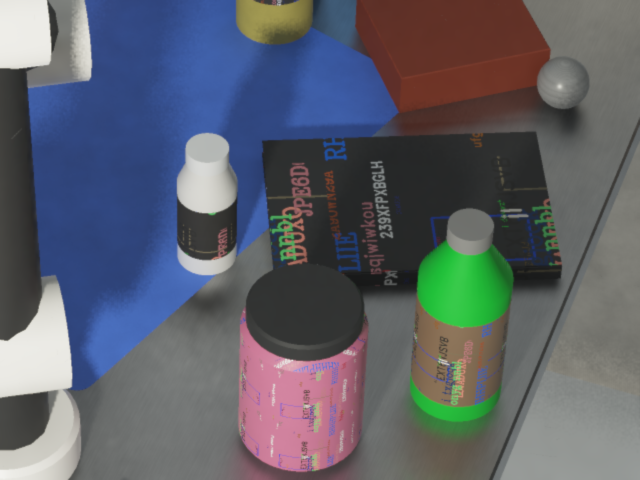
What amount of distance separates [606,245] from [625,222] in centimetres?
4.0

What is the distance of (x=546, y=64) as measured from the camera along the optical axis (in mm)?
2189

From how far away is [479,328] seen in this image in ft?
6.281

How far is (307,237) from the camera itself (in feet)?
6.824

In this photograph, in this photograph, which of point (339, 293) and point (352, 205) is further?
point (352, 205)

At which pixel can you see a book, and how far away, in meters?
[406, 202], 2.108 meters

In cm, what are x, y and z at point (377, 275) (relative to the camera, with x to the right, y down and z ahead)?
(4.1, 2.5, 205.9)

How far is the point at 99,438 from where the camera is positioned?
6.423ft

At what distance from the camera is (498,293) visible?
1905 millimetres

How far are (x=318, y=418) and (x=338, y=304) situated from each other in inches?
3.08

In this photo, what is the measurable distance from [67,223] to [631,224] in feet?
2.772

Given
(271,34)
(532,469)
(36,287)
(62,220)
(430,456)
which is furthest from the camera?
(532,469)

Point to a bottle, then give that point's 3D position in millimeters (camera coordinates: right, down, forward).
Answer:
(461, 321), at (93, 54, 1908)

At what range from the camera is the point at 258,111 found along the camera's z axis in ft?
7.190

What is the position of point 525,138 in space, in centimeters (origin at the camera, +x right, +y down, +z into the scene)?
(15.3, -7.6, 216.0)

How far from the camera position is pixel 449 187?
6.958 feet

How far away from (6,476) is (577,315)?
1117 millimetres

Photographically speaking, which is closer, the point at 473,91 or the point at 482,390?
the point at 482,390

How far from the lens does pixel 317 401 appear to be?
188.7cm
